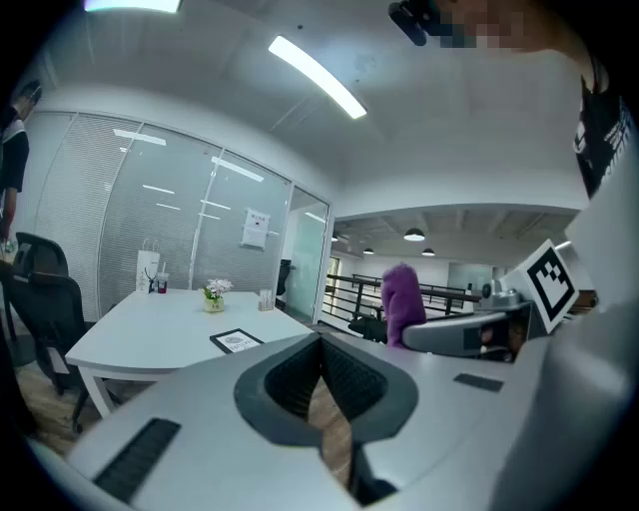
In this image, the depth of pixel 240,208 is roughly 174.5 cm.
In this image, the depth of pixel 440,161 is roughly 174.6 cm.
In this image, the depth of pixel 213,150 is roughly 140.7 cm.
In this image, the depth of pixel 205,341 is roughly 44.6 cm.
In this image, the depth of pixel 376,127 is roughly 210.3 cm.
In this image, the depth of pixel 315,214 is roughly 302.1 cm.
